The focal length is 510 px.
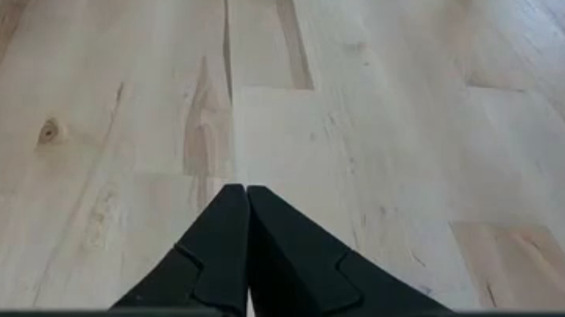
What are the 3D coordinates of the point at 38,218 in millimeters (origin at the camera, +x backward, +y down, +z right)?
(-185, 24, -93)

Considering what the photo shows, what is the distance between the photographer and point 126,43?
0.270 metres

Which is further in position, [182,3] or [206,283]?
[182,3]

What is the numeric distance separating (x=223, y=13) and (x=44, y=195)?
0.168 meters

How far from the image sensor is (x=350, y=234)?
0.211 m

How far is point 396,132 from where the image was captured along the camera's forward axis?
0.260 meters

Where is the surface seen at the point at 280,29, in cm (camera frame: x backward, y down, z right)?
(-30.7, -7.9, -0.2)

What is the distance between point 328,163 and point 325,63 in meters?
0.078

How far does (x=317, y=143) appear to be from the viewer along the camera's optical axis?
0.800 feet

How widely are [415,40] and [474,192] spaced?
0.120 m

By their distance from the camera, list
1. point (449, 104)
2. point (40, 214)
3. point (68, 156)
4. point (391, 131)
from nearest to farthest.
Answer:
point (40, 214), point (68, 156), point (391, 131), point (449, 104)

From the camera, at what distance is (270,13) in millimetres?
319

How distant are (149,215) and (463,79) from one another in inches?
7.83

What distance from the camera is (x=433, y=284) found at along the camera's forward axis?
0.204 m

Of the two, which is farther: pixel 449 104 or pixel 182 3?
pixel 182 3

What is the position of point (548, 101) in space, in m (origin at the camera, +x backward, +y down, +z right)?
(-0.303, -0.032, 0.144)

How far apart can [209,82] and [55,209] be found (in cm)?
10.6

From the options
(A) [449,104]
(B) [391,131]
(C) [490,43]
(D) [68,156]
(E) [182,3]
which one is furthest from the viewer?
(C) [490,43]

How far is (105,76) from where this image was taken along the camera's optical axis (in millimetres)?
248

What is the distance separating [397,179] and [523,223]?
0.053 m

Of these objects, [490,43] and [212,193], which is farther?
[490,43]

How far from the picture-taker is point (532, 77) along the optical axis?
12.50 inches

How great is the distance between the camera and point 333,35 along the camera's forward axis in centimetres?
31.3
